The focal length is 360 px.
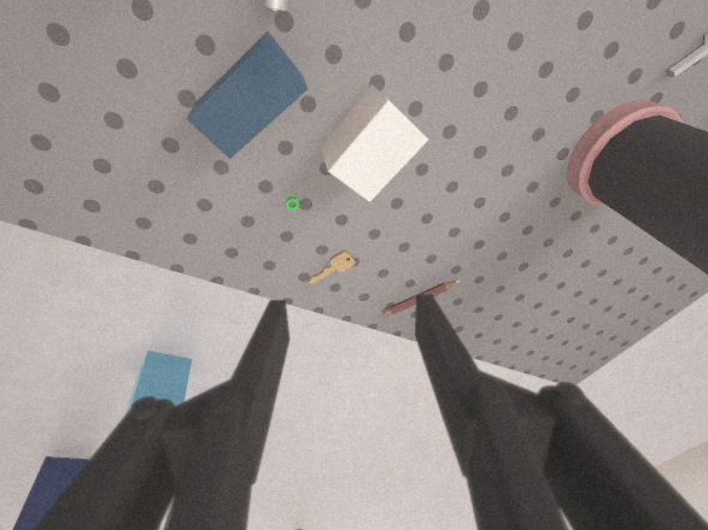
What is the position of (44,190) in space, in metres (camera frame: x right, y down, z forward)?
(-0.223, -0.054, 0.254)

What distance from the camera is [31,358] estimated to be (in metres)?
1.18

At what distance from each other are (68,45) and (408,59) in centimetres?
21.0

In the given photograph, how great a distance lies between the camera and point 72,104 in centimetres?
22.5

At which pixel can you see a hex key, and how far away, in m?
(697, 53), 0.279 m

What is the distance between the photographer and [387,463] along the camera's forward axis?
2249 millimetres

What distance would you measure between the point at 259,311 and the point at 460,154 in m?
1.06

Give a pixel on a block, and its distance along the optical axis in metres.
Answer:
[372, 145], 0.235 metres

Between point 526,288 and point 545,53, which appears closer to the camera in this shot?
point 545,53

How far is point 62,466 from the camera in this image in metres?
1.54

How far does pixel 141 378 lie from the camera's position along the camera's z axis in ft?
3.86

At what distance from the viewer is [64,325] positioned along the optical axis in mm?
1126

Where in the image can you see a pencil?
(411, 299)

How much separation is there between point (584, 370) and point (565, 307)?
0.19 meters

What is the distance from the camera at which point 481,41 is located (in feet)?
0.82

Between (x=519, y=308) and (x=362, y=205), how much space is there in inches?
10.27

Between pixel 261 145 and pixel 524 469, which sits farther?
pixel 261 145

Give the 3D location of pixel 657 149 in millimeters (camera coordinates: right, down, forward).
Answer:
(220, -84, 265)

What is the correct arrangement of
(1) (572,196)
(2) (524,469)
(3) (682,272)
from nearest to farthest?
(2) (524,469)
(1) (572,196)
(3) (682,272)

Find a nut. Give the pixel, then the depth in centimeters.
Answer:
[292, 206], 29.8 centimeters

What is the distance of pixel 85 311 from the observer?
3.629ft
